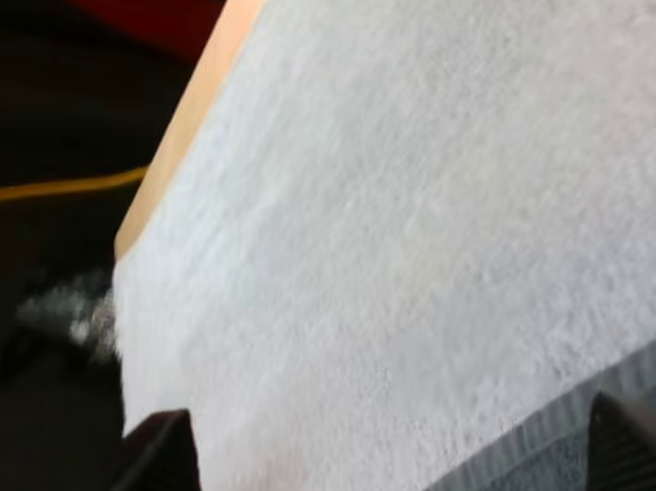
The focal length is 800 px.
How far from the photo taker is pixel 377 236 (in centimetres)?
33.5

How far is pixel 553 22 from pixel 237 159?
0.870ft

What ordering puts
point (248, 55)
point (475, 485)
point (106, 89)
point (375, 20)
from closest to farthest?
point (475, 485)
point (375, 20)
point (248, 55)
point (106, 89)

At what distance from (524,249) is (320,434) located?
16.2 centimetres

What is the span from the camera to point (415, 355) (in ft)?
1.001

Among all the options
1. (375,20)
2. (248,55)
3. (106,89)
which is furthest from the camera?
(106,89)

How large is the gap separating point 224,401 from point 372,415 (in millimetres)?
169

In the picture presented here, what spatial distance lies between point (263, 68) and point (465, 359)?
0.237 meters

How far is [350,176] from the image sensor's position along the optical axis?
35.9 cm

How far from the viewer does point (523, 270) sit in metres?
0.253

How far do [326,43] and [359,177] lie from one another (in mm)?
76

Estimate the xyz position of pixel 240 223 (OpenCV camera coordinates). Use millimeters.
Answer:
(-52, -13, 472)

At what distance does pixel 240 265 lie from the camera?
469 mm

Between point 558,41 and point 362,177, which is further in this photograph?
point 362,177

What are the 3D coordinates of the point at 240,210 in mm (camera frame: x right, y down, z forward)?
(-52, -21, 473)

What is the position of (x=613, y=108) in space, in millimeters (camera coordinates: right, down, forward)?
(80, -38, 224)

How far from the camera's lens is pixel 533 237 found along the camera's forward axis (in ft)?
0.820

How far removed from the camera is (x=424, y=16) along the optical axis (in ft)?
1.020

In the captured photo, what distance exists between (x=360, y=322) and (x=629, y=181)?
154 millimetres

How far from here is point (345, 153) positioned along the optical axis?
36.4 cm

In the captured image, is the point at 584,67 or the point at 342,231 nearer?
the point at 584,67

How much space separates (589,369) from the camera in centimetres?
22.6

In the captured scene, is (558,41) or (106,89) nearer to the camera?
(558,41)
